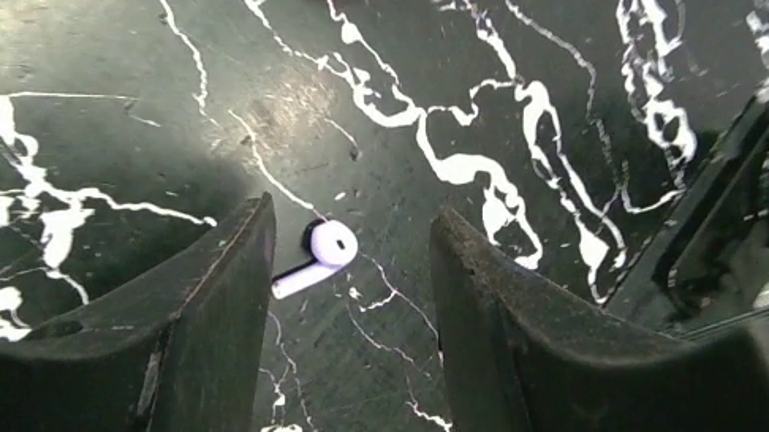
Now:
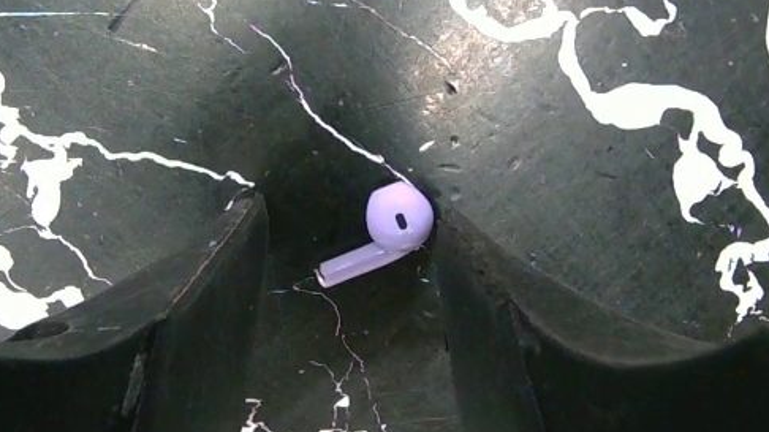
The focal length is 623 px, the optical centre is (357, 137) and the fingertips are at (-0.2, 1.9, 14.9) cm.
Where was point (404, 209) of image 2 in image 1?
[342, 236]
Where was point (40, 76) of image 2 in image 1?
[67, 143]
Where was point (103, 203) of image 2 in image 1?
[106, 245]
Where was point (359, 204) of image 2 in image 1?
[296, 239]
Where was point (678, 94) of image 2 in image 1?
[482, 161]
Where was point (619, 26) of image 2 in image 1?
[449, 118]
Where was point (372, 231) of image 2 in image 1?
[317, 254]
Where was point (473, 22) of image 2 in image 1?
[368, 114]
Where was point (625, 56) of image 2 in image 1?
[453, 137]
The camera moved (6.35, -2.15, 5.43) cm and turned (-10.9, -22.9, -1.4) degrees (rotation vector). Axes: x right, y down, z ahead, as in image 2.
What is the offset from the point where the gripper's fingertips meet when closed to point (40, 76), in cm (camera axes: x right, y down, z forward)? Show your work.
Same point in image 1: (67, 143)
Lens distortion: small
Without the rotation = (67, 143) rotated by (10.9, 22.9, 1.4) degrees = (334, 23)
Parallax in x = 334 - 40 = 294 px
Pixels from centre = 334 - 357 = -23 px
Depth = (focal length * move right - pixels from centre * move ahead) / parallax = (623 * 6.35 - (-23) * 5.43) / 294 = (3956.05 - (-124.89)) / 294 = 4080.94 / 294 = 13.9 cm
Right of the camera = (x - centre x) * depth / focal length = (40 - 357) * 13.9 / 623 = -7.1 cm
Down from the camera = (y - centre y) * depth / focal length = (76 - 137) * 13.9 / 623 = -1.4 cm
From the fingertips = (right, down, depth) - fingertips = (-7.1, -1.4, 13.9) - (-0.2, 1.9, 14.9) = (-6.9, -3.3, -1.0) cm
Is that point where the fingertips would close? no
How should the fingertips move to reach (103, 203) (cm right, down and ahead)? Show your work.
Same point in image 1: (106, 245)
Lens distortion: small
Without the rotation = (106, 245) rotated by (10.9, 22.9, 1.4) degrees = (369, 118)
Parallax in x = 369 - 103 = 266 px
Pixels from centre = 369 - 357 = 12 px
Depth = (focal length * move right - pixels from centre * move ahead) / parallax = (623 * 6.35 - 12 * 5.43) / 266 = (3956.05 - 65.16) / 266 = 3890.89 / 266 = 14.6 cm
Right of the camera = (x - centre x) * depth / focal length = (103 - 357) * 14.6 / 623 = -6.0 cm
Down from the camera = (y - centre y) * depth / focal length = (203 - 137) * 14.6 / 623 = 1.5 cm
From the fingertips = (right, down, depth) - fingertips = (-6.0, 1.5, 14.6) - (-0.2, 1.9, 14.9) = (-5.8, -0.4, -0.3) cm
Is that point where the fingertips would close? no
